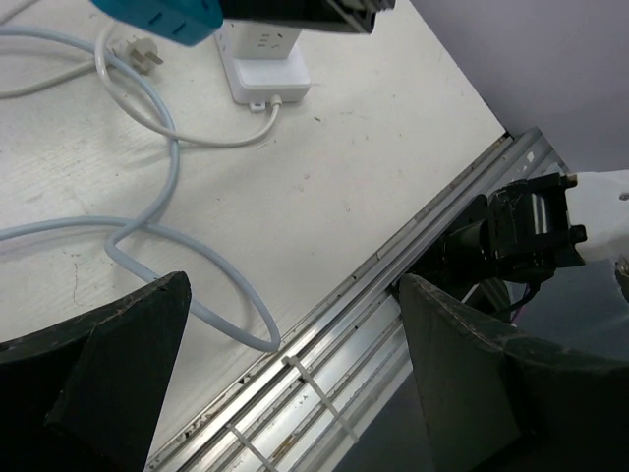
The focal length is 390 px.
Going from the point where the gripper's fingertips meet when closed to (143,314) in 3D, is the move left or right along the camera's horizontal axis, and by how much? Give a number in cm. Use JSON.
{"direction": "left", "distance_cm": 4.1}

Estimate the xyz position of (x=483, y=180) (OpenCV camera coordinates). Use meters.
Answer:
(0.234, -0.079, 0.511)

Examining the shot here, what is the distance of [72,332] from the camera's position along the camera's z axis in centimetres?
8.7

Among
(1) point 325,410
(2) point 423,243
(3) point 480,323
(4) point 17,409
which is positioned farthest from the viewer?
(2) point 423,243

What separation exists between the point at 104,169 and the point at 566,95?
0.590 meters

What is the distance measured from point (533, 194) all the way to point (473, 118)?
25.6cm

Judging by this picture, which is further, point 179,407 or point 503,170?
point 503,170

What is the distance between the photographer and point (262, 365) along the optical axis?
0.332 m

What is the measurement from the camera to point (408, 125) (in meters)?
0.483

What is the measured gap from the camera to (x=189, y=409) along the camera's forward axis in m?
0.299

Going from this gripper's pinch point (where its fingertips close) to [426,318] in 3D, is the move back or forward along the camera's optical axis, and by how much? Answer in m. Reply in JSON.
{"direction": "back", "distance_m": 0.033}

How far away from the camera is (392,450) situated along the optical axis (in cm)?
35.9

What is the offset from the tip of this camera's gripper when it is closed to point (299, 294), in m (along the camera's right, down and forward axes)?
(-0.002, 0.035, 0.212)

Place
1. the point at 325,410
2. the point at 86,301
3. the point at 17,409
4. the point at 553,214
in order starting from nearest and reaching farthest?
the point at 17,409, the point at 86,301, the point at 553,214, the point at 325,410

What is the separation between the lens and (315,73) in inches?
17.49

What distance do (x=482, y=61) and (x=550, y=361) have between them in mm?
628

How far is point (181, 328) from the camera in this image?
0.144 m

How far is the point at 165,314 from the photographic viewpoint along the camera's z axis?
0.126 metres

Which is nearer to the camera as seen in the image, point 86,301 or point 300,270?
point 86,301

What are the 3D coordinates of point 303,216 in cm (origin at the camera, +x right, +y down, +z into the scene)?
(-0.4, -2.3, 38.6)

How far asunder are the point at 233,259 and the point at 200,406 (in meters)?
0.123

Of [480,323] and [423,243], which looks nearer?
[480,323]

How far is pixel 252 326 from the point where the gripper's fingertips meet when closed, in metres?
0.200

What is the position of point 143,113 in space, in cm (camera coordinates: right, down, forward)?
(-14.8, -11.4, 34.7)

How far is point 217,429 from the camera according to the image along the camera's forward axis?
0.304 metres

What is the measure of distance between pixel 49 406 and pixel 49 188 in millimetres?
288

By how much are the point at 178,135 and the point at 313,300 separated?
0.195 m
